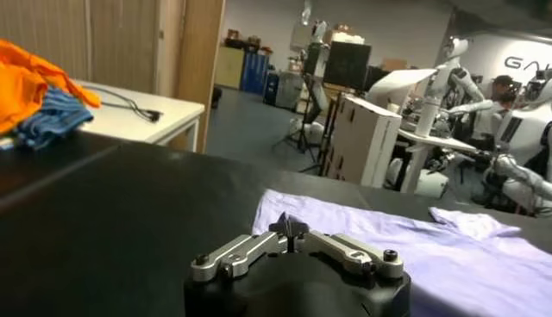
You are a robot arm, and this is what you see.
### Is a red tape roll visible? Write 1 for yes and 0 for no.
0

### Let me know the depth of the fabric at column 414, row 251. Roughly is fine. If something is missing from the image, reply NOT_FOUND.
41cm

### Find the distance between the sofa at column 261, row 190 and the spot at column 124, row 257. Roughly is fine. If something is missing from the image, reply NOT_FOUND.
NOT_FOUND

